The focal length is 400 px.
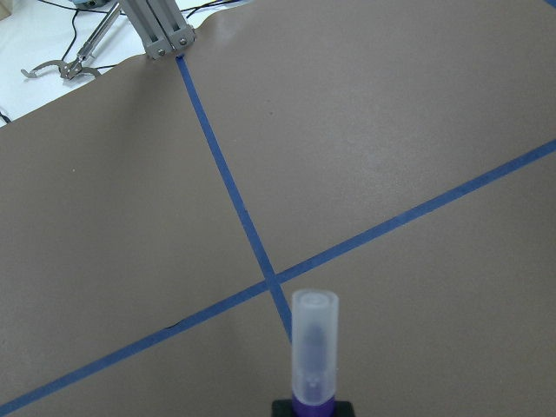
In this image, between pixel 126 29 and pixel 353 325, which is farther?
pixel 126 29

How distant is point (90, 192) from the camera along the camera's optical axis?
461 mm

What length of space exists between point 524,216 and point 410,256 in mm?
97

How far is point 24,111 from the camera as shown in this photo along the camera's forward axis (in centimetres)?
76.3

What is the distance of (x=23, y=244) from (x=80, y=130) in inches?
6.37

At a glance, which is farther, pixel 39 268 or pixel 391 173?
pixel 39 268

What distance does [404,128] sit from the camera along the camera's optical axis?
15.63 inches

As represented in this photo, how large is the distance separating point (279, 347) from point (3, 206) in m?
0.391

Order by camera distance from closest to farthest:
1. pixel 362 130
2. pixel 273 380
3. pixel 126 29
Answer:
pixel 273 380, pixel 362 130, pixel 126 29

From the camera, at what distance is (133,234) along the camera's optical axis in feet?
1.362

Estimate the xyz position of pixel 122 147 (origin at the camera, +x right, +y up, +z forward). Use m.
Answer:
(-0.188, 0.072, 0.485)

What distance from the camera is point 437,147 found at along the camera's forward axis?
0.377 m

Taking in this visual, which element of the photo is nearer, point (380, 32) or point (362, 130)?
point (362, 130)

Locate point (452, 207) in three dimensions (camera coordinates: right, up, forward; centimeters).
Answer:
(15.0, 0.0, 34.5)

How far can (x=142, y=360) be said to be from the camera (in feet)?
1.135

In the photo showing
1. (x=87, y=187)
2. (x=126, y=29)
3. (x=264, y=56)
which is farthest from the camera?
(x=126, y=29)

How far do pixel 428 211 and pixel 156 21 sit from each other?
40.9cm

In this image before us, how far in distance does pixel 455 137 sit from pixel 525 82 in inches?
3.67

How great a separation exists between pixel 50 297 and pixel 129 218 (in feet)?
0.357

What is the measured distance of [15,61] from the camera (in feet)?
2.835

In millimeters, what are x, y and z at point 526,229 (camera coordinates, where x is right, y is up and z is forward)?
(199, -18, 320)

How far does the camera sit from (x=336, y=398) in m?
0.295

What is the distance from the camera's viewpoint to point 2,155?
1.762ft
